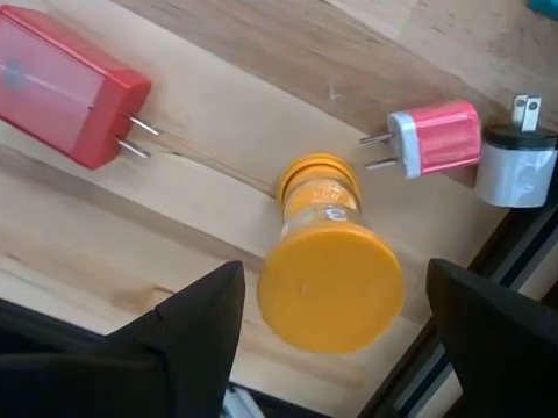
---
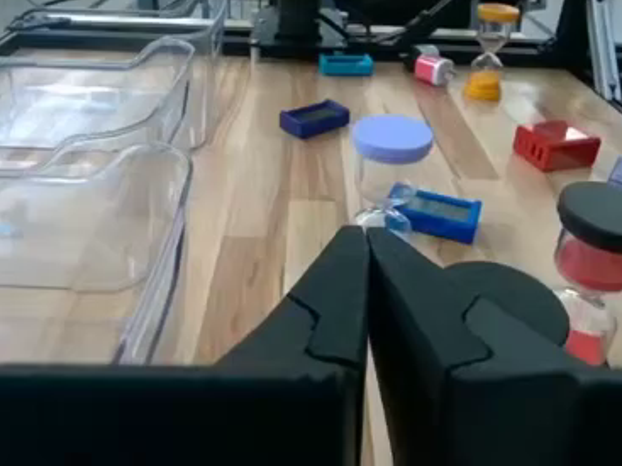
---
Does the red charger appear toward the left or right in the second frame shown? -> right
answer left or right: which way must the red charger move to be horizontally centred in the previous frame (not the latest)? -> right
